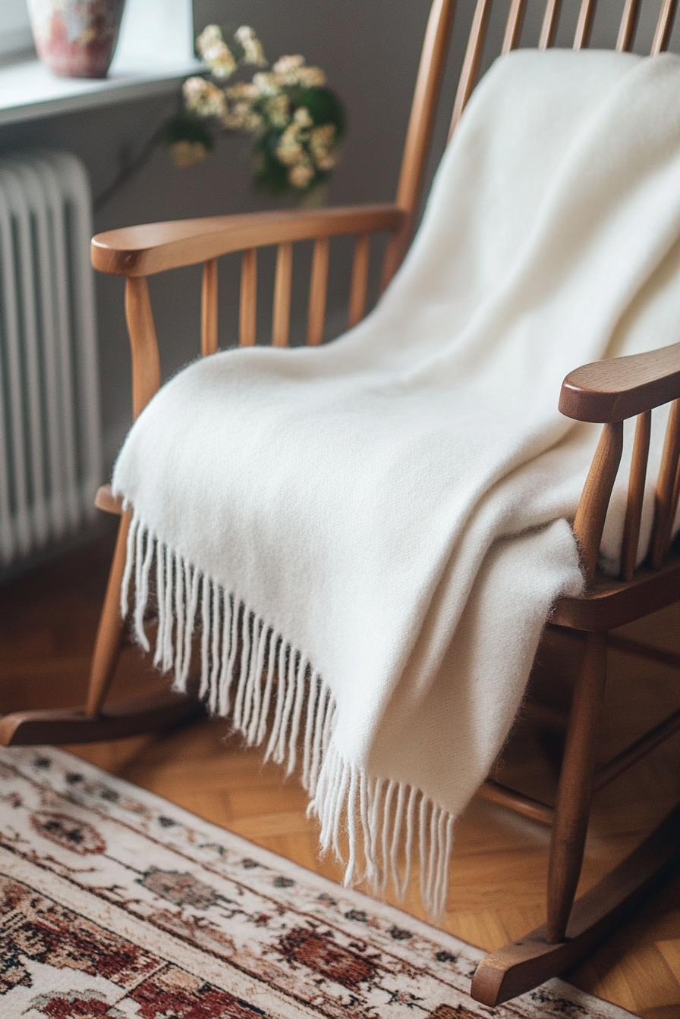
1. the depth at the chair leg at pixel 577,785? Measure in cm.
171.9
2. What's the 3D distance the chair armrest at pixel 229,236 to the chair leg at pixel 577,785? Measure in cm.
74.9
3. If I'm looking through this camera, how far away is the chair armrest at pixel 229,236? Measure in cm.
195.4
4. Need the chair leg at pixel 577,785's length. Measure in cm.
32.2
